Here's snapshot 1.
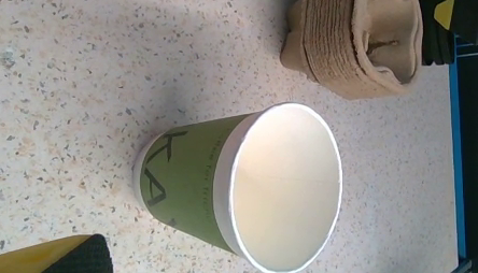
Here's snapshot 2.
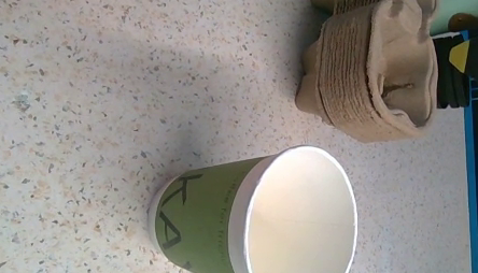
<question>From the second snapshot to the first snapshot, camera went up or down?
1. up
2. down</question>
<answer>2. down</answer>
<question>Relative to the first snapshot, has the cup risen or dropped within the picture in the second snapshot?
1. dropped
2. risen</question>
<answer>1. dropped</answer>
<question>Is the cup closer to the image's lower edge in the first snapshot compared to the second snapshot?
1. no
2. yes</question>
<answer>1. no</answer>
